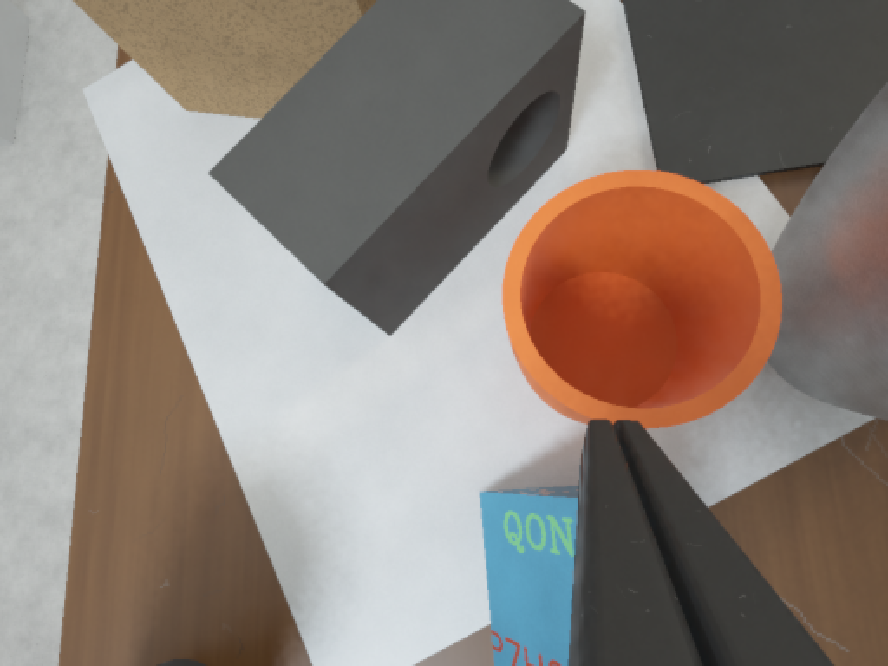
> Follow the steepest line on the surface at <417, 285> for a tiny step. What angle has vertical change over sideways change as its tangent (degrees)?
90
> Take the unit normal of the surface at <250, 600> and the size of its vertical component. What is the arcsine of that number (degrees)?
90
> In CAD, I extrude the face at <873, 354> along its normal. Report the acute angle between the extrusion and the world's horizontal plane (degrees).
7
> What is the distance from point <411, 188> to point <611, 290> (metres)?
0.088
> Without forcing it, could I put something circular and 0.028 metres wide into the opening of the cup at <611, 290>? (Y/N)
Y
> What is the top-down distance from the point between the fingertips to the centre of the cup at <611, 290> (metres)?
0.037
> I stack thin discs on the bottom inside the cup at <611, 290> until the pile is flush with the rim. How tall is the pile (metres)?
0.062
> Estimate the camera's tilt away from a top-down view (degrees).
15
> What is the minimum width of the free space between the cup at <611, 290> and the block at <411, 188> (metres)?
0.028
